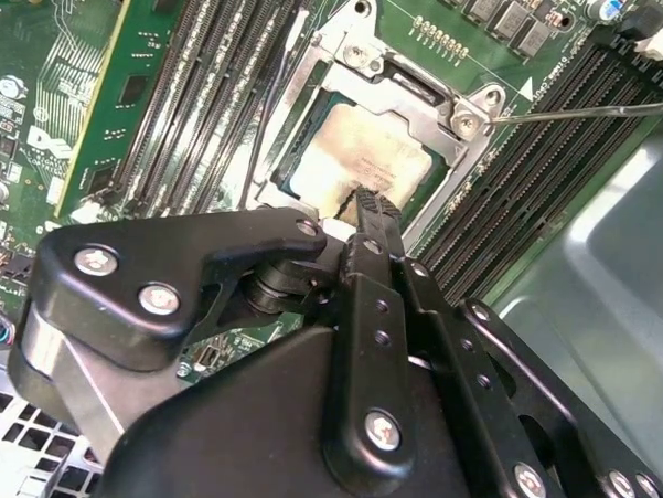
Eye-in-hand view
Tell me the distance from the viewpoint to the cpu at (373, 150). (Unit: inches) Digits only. 6.2
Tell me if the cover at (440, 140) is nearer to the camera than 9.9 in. yes
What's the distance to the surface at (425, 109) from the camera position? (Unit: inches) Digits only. 6.0
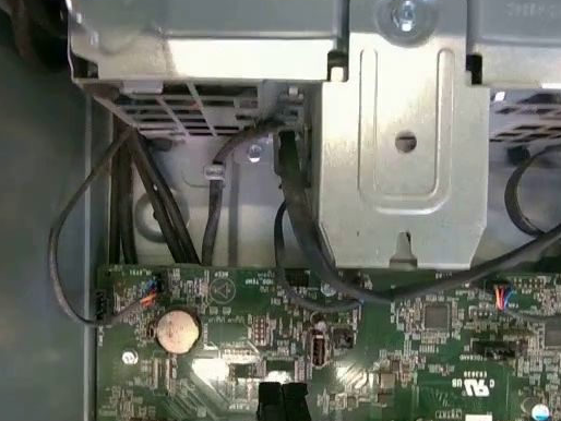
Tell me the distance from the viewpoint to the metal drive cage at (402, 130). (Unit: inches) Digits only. 5.0
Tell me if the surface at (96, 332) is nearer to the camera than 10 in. yes
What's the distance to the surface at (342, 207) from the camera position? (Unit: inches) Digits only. 4.9
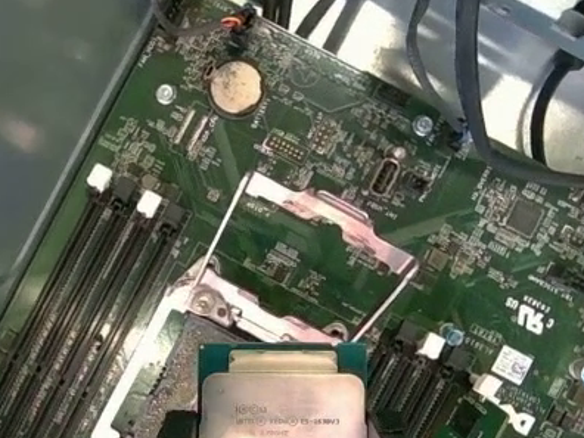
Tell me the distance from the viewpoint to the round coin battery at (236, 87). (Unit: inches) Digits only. 8.7
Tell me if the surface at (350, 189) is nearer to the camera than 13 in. yes
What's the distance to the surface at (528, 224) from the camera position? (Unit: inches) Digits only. 9.2
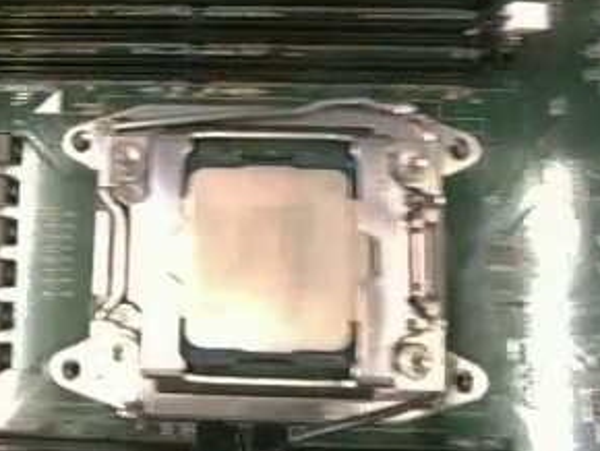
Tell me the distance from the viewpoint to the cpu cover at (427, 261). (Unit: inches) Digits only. 7.9
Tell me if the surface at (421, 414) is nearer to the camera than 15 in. yes
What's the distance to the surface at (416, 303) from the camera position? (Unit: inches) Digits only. 7.9
